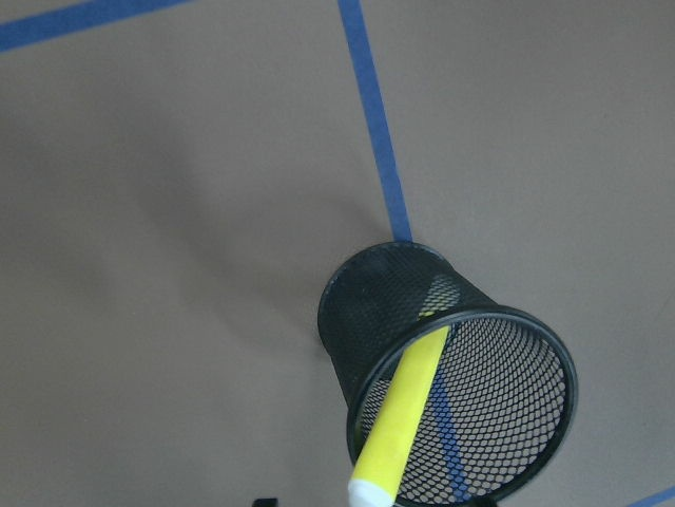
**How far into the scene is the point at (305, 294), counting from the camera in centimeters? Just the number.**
25.7

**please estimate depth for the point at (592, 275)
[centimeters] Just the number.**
28.9

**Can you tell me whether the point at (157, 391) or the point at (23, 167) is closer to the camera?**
point at (23, 167)

